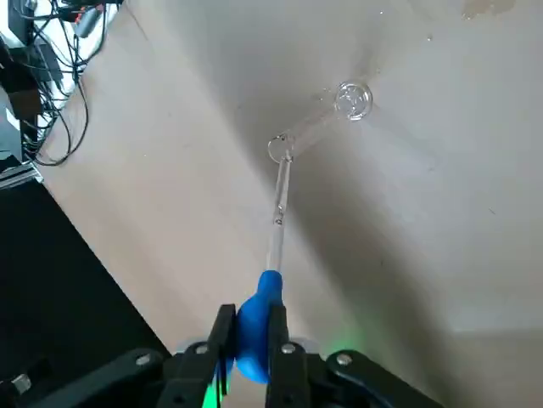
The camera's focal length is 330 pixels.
Check whether the blue bulb @ [257, 326] sits less than 0.03m away from the jaw tips.
=> yes
